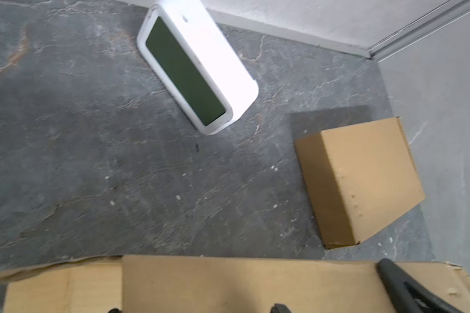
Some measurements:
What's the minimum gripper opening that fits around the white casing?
My estimate is 3.3 inches.

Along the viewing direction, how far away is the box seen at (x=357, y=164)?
Around 15.9 inches.

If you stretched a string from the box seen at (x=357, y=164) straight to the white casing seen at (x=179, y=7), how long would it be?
13.4 inches

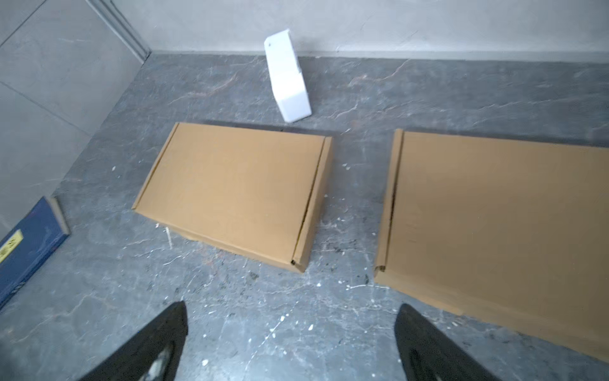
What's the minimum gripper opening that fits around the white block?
My estimate is 1.9 inches.

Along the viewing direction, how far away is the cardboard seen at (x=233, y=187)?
Around 11.8 inches.

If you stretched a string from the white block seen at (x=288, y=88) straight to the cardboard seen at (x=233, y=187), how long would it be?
6.2 inches

